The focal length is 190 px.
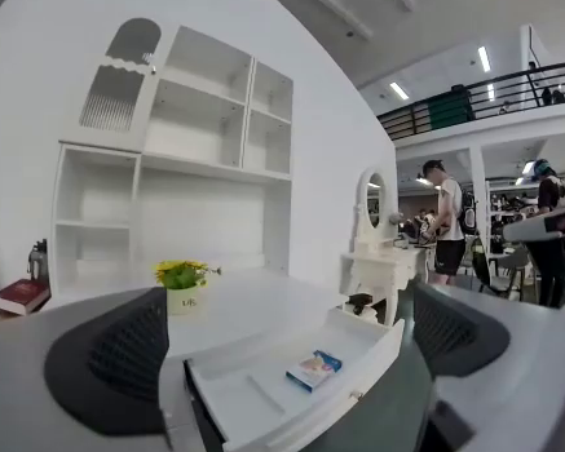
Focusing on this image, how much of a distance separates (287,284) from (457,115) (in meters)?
4.55

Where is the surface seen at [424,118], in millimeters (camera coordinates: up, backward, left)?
(2282, -3221, -3127)

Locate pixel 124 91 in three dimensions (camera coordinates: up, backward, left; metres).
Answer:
(0.452, -0.487, 0.576)

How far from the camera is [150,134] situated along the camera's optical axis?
758mm

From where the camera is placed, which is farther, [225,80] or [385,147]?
[385,147]

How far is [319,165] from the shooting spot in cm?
141.4

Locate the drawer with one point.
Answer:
[266,411]

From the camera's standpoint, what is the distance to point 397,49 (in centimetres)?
313.5

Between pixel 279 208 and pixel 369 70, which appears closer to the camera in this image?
pixel 279 208

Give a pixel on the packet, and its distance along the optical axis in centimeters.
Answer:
[316, 369], 47.5 centimeters

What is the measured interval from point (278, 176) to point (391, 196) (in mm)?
1730

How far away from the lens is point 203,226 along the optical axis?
0.99m

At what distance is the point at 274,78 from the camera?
3.084ft

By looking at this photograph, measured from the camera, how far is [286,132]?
1003 millimetres

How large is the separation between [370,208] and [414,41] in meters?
4.76

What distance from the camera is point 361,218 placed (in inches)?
66.16

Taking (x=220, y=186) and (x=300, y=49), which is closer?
(x=220, y=186)

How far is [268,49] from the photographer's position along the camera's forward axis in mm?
1072

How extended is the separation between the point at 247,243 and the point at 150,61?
1006 mm
